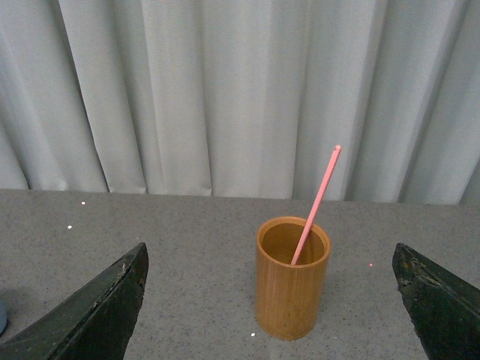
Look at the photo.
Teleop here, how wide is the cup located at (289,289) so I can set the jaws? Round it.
7 centimeters
